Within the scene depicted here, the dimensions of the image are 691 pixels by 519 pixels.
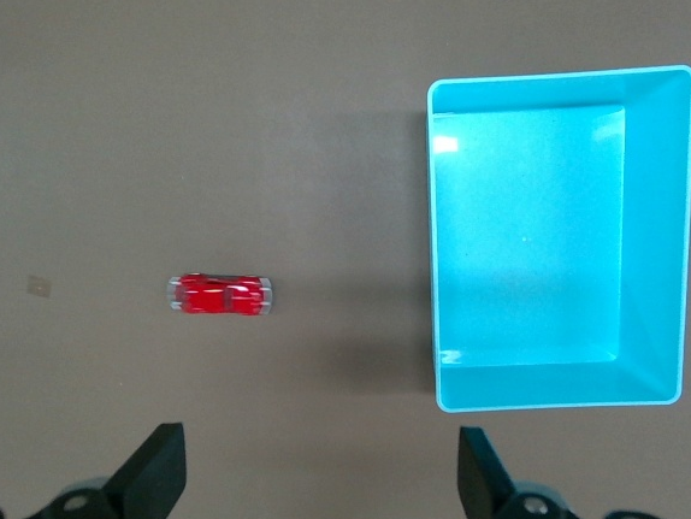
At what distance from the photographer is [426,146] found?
52.9cm

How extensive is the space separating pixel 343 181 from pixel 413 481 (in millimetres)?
379

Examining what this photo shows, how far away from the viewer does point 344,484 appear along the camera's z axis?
58.0 cm

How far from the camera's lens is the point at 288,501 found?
0.587 m

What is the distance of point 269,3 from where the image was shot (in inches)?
20.62

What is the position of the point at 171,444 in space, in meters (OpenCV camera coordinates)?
(-0.052, 0.056, 0.139)

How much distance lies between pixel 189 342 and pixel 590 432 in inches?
19.76

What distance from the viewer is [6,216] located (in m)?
0.569

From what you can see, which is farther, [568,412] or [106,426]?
[106,426]

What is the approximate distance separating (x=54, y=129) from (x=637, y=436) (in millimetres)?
788

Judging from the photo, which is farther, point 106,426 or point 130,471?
point 106,426

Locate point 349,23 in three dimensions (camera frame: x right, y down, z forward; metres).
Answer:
(0.005, -0.262, 0.521)

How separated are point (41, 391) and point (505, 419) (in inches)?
22.89

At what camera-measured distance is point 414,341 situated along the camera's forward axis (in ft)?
1.818

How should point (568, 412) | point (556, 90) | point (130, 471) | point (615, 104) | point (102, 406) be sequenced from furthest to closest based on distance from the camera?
point (102, 406), point (568, 412), point (615, 104), point (556, 90), point (130, 471)

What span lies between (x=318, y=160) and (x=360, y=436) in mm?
338

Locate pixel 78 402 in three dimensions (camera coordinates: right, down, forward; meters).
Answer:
(-0.338, 0.182, 0.590)

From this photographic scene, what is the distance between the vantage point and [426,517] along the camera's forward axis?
0.577 m

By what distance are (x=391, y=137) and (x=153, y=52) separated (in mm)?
289

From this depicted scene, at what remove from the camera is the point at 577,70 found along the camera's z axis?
1.673 feet

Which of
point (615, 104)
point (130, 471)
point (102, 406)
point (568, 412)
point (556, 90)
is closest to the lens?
point (130, 471)

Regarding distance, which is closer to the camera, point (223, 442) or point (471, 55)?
point (471, 55)

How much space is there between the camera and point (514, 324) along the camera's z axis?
543 mm
